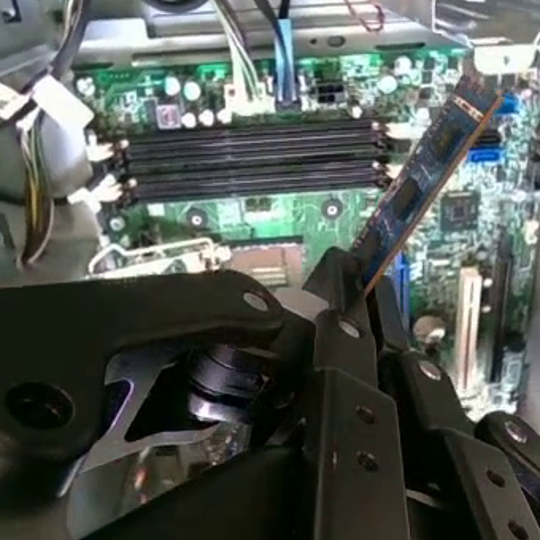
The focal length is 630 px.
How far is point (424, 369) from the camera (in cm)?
12.7
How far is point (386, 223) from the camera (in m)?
0.152
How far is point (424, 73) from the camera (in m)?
0.318
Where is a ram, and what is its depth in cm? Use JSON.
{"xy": [432, 170], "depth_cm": 14.4}
